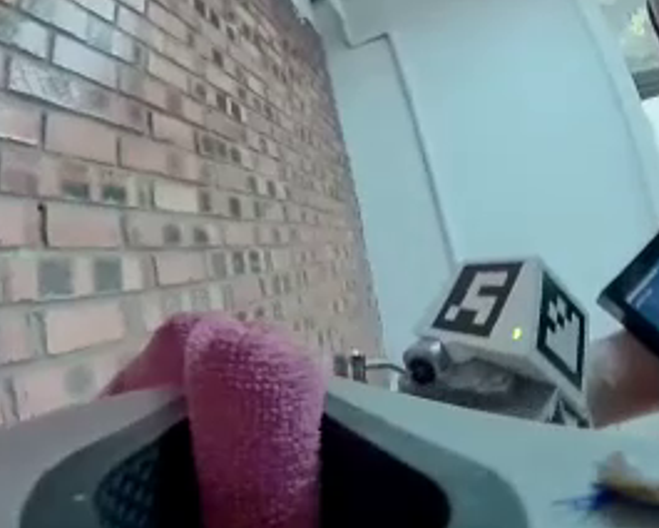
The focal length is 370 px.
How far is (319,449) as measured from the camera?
90 mm

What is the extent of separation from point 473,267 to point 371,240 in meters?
1.611

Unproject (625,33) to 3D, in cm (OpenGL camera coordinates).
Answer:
(153.6, 107.6, -142.1)

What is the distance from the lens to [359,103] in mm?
1809

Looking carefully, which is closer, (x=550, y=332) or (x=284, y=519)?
(x=284, y=519)

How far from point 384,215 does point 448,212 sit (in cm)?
30.8

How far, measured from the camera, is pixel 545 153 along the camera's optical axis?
5.057 ft

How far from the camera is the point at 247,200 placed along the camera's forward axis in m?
0.831

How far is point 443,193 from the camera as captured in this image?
170.2cm

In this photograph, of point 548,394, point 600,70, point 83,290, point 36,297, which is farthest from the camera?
point 600,70

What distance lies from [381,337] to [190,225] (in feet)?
4.559

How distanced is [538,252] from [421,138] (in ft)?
2.459

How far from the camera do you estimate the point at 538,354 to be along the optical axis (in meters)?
0.173

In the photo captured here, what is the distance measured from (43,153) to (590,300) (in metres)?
1.925

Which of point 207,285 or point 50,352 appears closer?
point 50,352

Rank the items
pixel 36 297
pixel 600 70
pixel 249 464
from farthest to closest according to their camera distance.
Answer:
pixel 600 70 > pixel 36 297 > pixel 249 464

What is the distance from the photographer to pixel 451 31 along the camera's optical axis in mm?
1608

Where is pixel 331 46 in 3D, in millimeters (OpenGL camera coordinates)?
(29, 1177, -1822)

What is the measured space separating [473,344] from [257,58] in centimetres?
105.9

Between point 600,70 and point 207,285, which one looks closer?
point 207,285

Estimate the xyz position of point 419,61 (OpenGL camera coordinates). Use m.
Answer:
(0.464, 0.990, -1.675)

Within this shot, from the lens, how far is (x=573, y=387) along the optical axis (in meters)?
0.185

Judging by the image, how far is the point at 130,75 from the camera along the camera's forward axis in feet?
1.670
